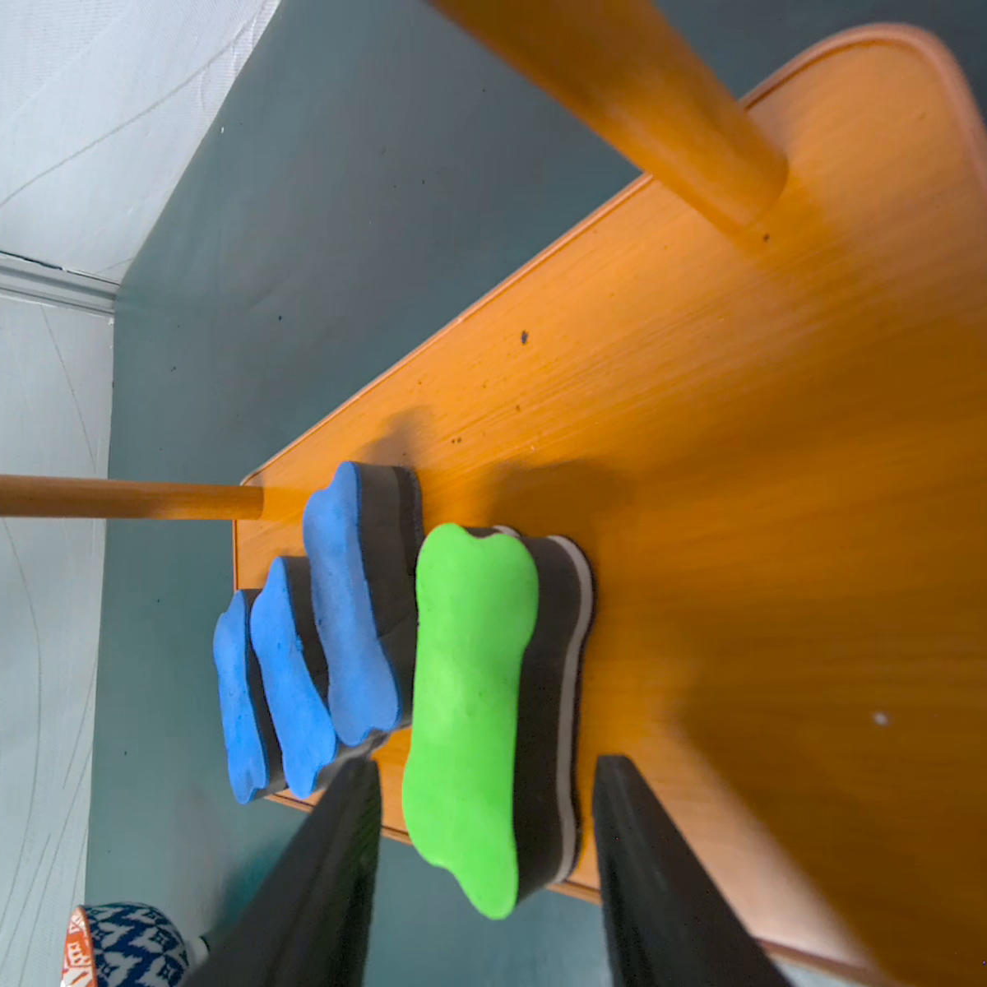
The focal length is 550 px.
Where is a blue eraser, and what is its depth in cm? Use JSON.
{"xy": [363, 532], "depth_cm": 15.7}
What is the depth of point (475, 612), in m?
0.118
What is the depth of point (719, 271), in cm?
11.1
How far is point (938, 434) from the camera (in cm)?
8.4
